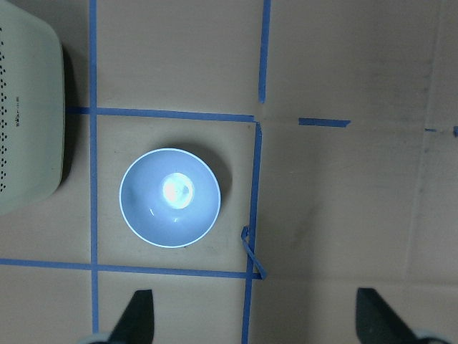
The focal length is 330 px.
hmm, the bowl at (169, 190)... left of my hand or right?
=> left
